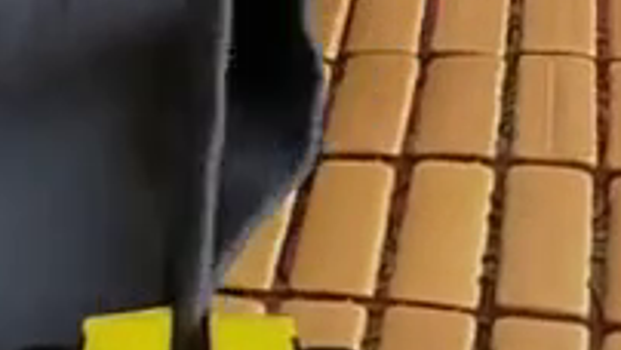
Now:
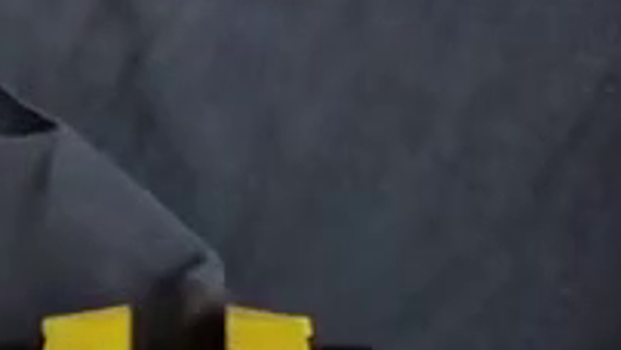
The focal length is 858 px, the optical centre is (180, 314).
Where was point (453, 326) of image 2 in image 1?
out of view
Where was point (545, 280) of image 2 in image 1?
out of view
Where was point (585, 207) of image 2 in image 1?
out of view
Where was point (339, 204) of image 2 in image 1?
out of view
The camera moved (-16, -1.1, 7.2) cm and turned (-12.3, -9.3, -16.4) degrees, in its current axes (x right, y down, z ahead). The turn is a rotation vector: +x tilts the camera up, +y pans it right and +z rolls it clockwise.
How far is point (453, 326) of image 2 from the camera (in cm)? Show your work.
In image 1: out of view, so can't triangulate
Estimated depth ~ 16.6 cm
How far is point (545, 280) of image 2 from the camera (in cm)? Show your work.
In image 1: out of view, so can't triangulate
Estimated depth ~ 16.0 cm
